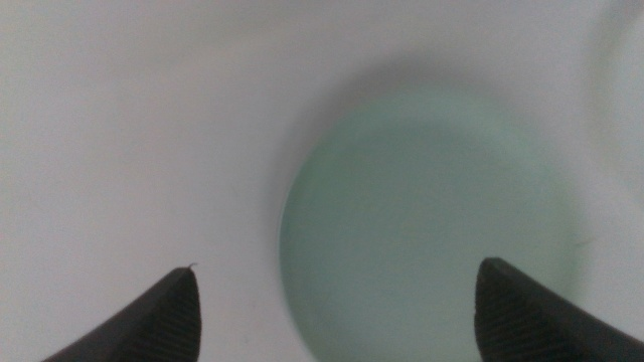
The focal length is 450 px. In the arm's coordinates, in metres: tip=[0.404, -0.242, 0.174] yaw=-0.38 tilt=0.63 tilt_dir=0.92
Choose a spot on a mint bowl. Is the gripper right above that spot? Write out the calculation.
Mint bowl: at (427, 222)
Where the gripper would land: (286, 291)
Gap right in the image ≈ 0.090 m
Gap up in the image ≈ 0.038 m
Image right, in the arm's axes = (cos(yaw), sin(yaw)) = (cos(-0.38), sin(-0.38)) = (0.929, -0.371)
Image up, in the arm's axes = (-sin(yaw), cos(yaw)) = (0.371, 0.929)
Move = gap right * image right + gap up * image up = 0.090 * (0.929, -0.371) + 0.038 * (0.371, 0.929) = (0.098, 0.002) m
New position = tip + move = (0.404, -0.242) + (0.098, 0.002) = (0.502, -0.240) m
Distance to move = sqrt(0.098^2 + 0.002^2) = 0.098 m
Lined up (within 0.02 m)? 0.098 >= 0.02, so no
